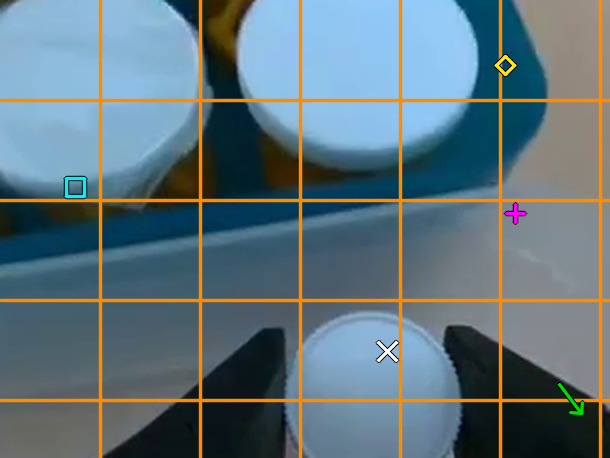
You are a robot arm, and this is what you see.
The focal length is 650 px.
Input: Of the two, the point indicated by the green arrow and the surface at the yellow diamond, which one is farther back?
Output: The surface at the yellow diamond
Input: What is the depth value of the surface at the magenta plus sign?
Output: 7.1 inches
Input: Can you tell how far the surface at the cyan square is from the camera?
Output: 4.3 inches
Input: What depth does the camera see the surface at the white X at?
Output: 3.7 inches
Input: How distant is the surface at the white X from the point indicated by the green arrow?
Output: 1.2 inches
